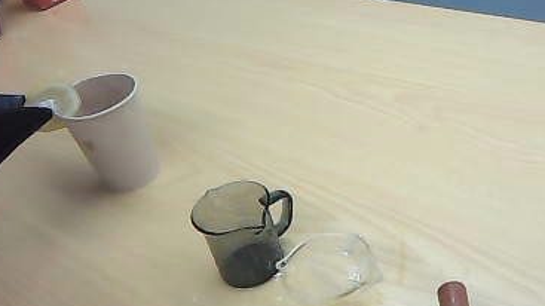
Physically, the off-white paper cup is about 107 mm in length.
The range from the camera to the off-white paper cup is 583 mm.
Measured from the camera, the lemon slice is 596 mm away.
